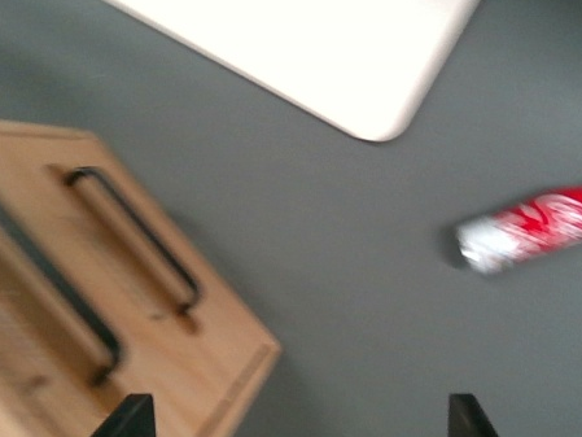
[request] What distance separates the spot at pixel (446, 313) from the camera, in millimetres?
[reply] 549 mm
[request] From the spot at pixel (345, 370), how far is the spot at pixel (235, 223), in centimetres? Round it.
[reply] 21 cm
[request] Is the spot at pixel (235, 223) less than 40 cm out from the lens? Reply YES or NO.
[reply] NO
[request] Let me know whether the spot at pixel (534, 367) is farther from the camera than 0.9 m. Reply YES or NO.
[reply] NO
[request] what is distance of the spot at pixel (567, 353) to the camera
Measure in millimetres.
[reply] 528 mm
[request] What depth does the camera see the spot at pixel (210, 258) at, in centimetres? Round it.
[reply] 59 cm
